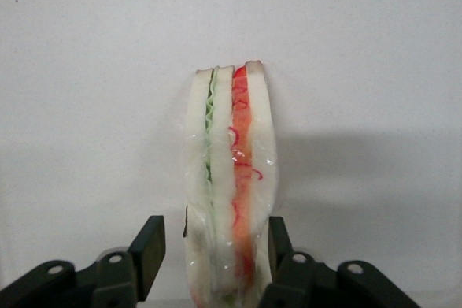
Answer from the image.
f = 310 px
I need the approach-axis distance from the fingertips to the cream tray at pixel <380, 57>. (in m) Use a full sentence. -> The forward offset of the cream tray at pixel <380, 57> from the gripper's fingertips along the gripper's pointing direction is 0.06 m.
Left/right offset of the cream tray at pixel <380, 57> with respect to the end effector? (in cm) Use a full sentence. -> Measured left/right from the fingertips, the cream tray at pixel <380, 57> sits 11 cm to the right.
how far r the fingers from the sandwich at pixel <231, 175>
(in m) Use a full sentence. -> The distance separating the sandwich at pixel <231, 175> from the fingertips is 0.03 m.
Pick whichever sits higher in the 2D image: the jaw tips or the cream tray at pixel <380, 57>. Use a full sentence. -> In the 2D image, the cream tray at pixel <380, 57> appears higher than the jaw tips.
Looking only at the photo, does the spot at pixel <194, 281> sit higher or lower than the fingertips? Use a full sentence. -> In the photo, the spot at pixel <194, 281> appears lower than the fingertips.
